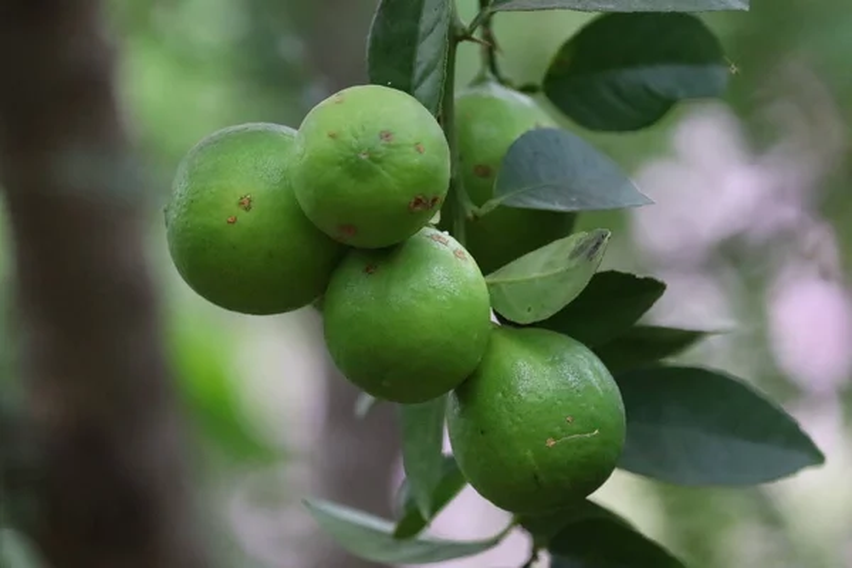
the depth at the spot at pixel 379,148, in centimeters? Just the number.
Answer:
36.7
Depth of the spot at pixel 641,409 from the viewer, in centimeters? Just the number.
Answer:
45.5
How far is the unripe citrus fruit @ 482,166 from where the picture was taken, in centimeters? Just the number.
Answer:
44.0
Find the depth of the lime with brown spot @ 246,223. Give it in centimeters. Just the number.
Answer:
38.2
At what distance from the camera does the spot at pixel 379,135 appear, in centimeters? Just the number.
Answer:
36.8
Depth to the spot at pixel 618,124, please. Give it in centimeters. Just the number.
Answer:
47.6
If you stretched a string from the lime with brown spot @ 246,223 straight to the unripe citrus fruit @ 482,166, how long would it be, in centimeters? Just the number.
Answer:
8.3
